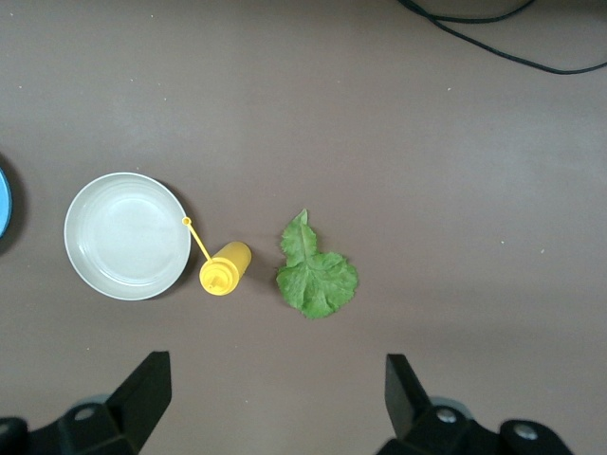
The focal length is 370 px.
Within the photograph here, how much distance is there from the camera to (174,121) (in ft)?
1.832

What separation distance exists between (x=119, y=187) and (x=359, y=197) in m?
0.368

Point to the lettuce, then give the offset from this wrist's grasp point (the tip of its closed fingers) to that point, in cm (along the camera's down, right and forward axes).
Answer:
(316, 275), offset (1.1, 2.7, 40.0)

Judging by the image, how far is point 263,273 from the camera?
0.577 m

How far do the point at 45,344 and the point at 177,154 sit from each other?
386mm

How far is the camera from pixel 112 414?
0.112 meters

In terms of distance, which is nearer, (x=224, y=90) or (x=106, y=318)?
(x=224, y=90)

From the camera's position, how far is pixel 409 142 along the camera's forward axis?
0.551 meters

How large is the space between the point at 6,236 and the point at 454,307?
0.724m

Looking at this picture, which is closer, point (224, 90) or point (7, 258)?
point (224, 90)

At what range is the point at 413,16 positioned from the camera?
534mm

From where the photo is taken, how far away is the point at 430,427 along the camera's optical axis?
0.325 feet

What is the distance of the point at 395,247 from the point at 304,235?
14.1cm

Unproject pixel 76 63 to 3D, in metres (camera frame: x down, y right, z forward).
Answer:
(-0.252, -0.350, 0.554)

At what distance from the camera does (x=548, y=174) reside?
0.550 metres

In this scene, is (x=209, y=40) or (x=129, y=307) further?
(x=129, y=307)

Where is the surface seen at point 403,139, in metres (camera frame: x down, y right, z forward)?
(-0.134, 0.147, 0.551)

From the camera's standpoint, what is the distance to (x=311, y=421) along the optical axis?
23.55 inches
